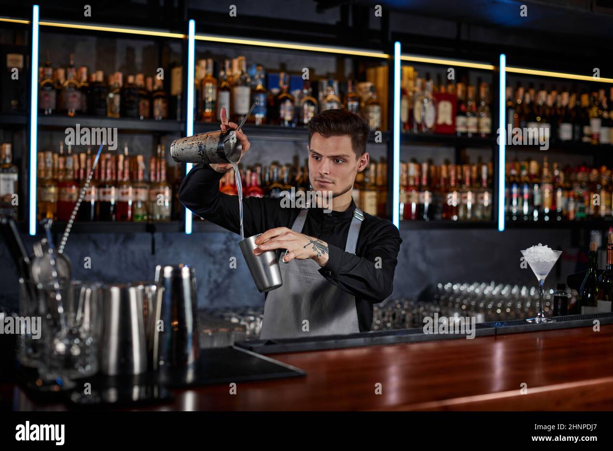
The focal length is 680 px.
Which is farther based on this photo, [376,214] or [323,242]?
[376,214]

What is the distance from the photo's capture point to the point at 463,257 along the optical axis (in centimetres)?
427

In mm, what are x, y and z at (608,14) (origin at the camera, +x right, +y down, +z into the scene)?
(1559, -1089, 3499)

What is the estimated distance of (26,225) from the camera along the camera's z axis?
282 cm

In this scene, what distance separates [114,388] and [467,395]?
63 cm

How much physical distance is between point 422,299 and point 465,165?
0.85m

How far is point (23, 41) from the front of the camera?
10.1 feet

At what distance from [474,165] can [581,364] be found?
2.46 m

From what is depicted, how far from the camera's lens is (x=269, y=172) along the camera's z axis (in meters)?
3.43

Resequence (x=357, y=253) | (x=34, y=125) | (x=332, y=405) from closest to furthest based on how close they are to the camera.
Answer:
(x=332, y=405), (x=357, y=253), (x=34, y=125)

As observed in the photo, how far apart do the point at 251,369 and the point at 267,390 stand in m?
0.12

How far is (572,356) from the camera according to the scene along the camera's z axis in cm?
163

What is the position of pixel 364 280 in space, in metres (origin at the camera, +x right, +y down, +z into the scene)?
(0.17, 0.16, 2.02)

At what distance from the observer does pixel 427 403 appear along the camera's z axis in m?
1.19

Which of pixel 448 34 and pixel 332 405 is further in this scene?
pixel 448 34

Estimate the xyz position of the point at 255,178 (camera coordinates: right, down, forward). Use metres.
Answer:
(-0.25, -0.23, 3.34)

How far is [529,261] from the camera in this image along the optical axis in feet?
6.98

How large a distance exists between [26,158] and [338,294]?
58.4 inches

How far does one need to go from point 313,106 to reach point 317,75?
0.33 metres

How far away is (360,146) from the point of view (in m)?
2.42

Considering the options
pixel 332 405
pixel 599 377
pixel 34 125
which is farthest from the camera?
pixel 34 125

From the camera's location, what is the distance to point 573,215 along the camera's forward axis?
163 inches
